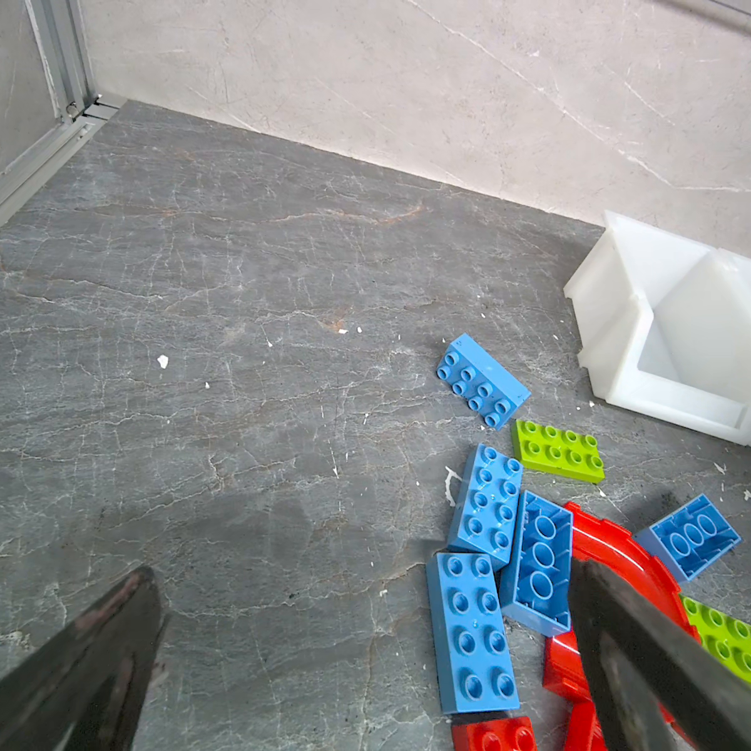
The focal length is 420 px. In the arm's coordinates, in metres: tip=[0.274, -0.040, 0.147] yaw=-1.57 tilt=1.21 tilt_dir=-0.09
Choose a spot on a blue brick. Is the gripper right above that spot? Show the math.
Blue brick: at (477, 681)
Spot straight below the gripper: (301, 688)
Error right in the picture ≈ 0.079 m
Error up in the picture ≈ 0.001 m
Picture right, in the arm's axes = (cos(yaw), sin(yaw)) = (cos(-1.57), sin(-1.57)) = (0.001, -1.000)
Picture up, in the arm's axes = (-sin(yaw), cos(yaw)) = (1.000, 0.001)
Move = error right * picture right + error up * picture up = 0.079 * (0.001, -1.000) + 0.001 * (1.000, 0.001) = (0.001, -0.079) m
Target = tip + move = (0.274, -0.040) + (0.001, -0.079) = (0.275, -0.119) m
Distance to move = sqrt(0.001^2 + (-0.079)^2) = 0.079 m
Lined up (within 0.02 m)? 0.079 >= 0.02, so no
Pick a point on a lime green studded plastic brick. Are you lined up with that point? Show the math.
Lime green studded plastic brick: at (560, 452)
Spot straight below the gripper: (301, 688)
Error right in the picture ≈ 0.170 m
Error up in the picture ≈ 0.128 m
Picture right, in the arm's axes = (cos(yaw), sin(yaw)) = (cos(-1.57), sin(-1.57)) = (0.001, -1.000)
Picture up, in the arm's axes = (-sin(yaw), cos(yaw)) = (1.000, 0.001)
Move = error right * picture right + error up * picture up = 0.170 * (0.001, -1.000) + 0.128 * (1.000, 0.001) = (0.128, -0.170) m
Target = tip + move = (0.274, -0.040) + (0.128, -0.170) = (0.402, -0.210) m
Distance to move = sqrt(0.128^2 + (-0.170)^2) = 0.213 m
Lined up (within 0.02 m)? 0.213 >= 0.02, so no
